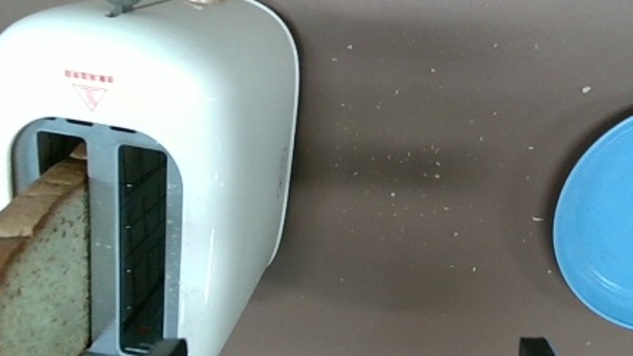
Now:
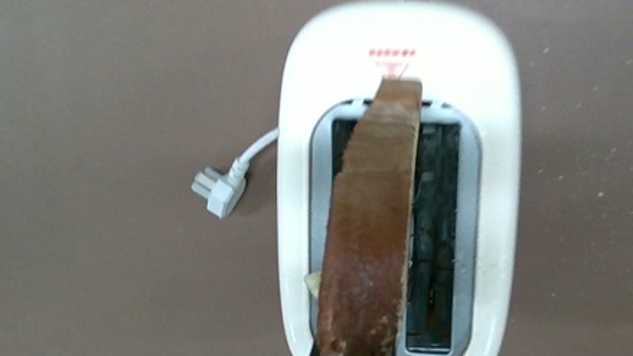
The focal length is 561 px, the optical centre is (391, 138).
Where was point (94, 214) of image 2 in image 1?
out of view
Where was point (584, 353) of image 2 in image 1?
[366, 333]
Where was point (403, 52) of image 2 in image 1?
[100, 78]
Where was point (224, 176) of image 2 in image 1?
hidden
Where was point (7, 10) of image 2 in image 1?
out of view
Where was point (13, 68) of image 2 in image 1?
out of view
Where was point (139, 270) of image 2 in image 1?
out of view
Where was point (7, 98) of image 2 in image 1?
out of view
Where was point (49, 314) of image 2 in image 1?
out of view
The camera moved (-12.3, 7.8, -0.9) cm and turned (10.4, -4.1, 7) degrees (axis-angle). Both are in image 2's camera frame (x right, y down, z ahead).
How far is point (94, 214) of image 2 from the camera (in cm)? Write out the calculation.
Match in image 1: out of view, so can't triangulate
Estimated depth ≈ 48.7 cm
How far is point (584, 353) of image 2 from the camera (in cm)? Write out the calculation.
Match in image 1: (366, 333)
Lens distortion: small
With the camera's turn undone = (366, 333) rotated by (-10.4, 4.1, -7) degrees = (438, 456)
Shift in x = 438 - 584 = -146 px
Pixels from centre = 438 - 391 = 47 px
Depth = (focal length · move right - pixels from centre · move ahead) / shift = (561 · (-12.3) - 47 · (-0.9)) / (-146) = (-6900.3 - (-42.3)) / (-146) = -6858 / (-146) = 47.0 cm
